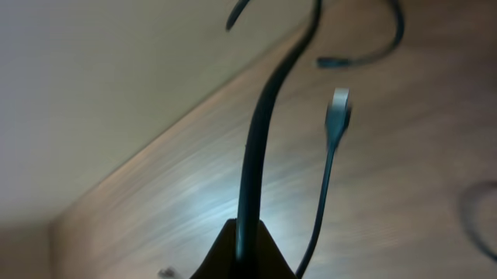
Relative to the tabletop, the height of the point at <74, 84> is 24.3 cm.
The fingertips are 33.7 cm off the tabletop.
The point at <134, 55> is 20.0 cm above the tabletop.
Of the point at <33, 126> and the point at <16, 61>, the point at <33, 126> is lower.
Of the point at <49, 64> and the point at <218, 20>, the point at <218, 20> is lower.
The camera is 41.9 cm above the tabletop.
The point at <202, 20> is 15.7 cm above the tabletop.
